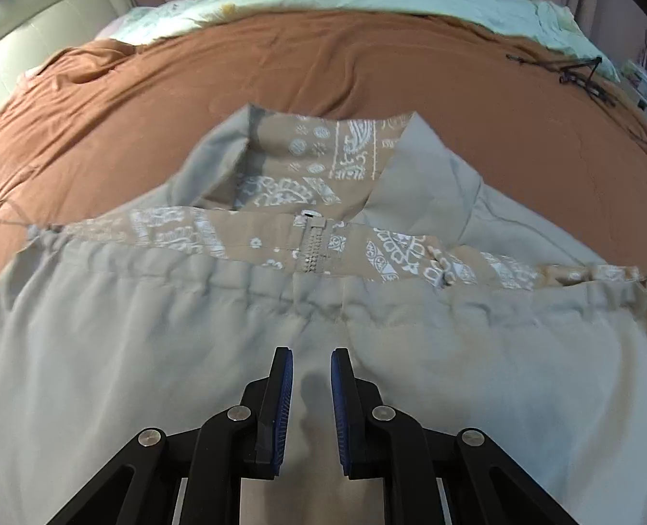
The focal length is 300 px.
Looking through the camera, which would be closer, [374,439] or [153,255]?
[374,439]

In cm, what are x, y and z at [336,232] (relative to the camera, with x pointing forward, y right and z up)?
(15.3, 0.7, 1.5)

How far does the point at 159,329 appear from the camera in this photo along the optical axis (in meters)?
0.138

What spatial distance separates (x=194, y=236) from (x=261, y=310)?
0.063 m

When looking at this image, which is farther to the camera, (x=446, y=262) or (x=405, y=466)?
(x=446, y=262)

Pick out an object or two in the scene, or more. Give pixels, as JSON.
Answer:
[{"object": "collar", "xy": [331, 150]}]

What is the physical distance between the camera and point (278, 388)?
92 millimetres

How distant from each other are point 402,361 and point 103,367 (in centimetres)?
16.6

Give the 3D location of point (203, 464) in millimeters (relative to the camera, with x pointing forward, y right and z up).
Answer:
(56, -29, -49)

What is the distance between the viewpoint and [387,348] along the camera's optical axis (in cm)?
13.0

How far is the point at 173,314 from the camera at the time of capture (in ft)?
0.466

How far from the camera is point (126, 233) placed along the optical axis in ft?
0.564

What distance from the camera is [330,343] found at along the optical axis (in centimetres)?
13.3

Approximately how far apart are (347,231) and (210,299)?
3.12 inches

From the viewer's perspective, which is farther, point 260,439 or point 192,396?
point 192,396

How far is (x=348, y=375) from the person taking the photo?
9.9cm

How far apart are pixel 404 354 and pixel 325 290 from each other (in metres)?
0.048

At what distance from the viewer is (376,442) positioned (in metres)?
0.073
